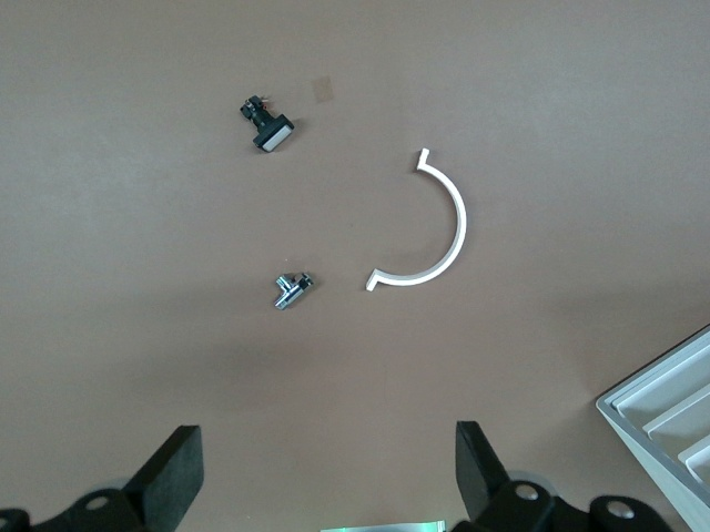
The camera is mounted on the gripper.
the spot at pixel (216,415) observed depth: 63.6 cm
measured depth of the spot at pixel (234,17): 52.9 cm
depth to the spot at pixel (98,511): 10.0 cm
the spot at pixel (521,297) z-depth: 58.4 cm
the spot at pixel (224,160) depth value: 56.4 cm
the spot at pixel (168,407) depth: 63.6 cm
